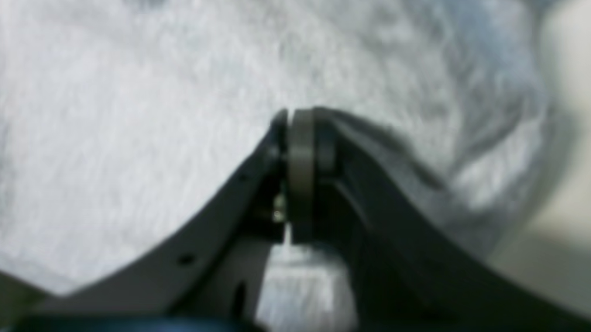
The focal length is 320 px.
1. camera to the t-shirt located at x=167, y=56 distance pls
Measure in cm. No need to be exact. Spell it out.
Fourteen centimetres.
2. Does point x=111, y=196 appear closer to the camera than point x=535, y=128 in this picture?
No.
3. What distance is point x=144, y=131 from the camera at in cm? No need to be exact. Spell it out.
Fifteen centimetres.
